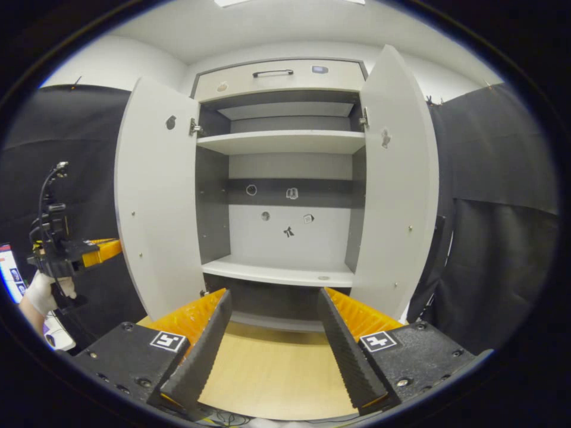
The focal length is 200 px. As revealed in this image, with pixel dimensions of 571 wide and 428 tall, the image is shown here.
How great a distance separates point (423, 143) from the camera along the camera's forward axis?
176mm

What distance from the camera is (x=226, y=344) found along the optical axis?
23.05 inches

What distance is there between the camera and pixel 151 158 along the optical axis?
32.3 centimetres

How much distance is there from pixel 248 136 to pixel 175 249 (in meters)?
0.384

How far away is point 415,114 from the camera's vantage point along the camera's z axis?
0.576 ft

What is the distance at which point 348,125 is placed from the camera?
2.198 feet

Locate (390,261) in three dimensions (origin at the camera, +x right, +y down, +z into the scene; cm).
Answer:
(18.2, 9.0, 28.4)

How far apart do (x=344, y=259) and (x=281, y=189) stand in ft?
1.469

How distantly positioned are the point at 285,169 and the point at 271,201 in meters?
0.165

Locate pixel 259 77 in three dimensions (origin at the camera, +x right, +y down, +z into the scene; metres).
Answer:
(-0.067, -0.456, 0.421)

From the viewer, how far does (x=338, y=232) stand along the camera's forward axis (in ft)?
2.627

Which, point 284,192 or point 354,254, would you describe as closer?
point 354,254

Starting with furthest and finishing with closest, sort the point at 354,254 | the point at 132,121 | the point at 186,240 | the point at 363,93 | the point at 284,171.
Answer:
the point at 284,171 → the point at 354,254 → the point at 186,240 → the point at 363,93 → the point at 132,121

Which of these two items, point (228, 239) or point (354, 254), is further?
point (228, 239)

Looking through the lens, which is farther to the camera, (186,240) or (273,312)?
(273,312)

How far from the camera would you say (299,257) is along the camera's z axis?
84.7 centimetres

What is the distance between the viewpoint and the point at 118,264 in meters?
0.738

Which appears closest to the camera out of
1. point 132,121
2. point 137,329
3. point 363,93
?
point 137,329

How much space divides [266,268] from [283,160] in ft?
1.632

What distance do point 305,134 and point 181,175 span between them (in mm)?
338

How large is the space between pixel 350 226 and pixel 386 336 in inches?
28.15

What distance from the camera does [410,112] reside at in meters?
0.186

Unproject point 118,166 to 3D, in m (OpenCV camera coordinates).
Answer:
(-0.297, -0.102, 0.233)
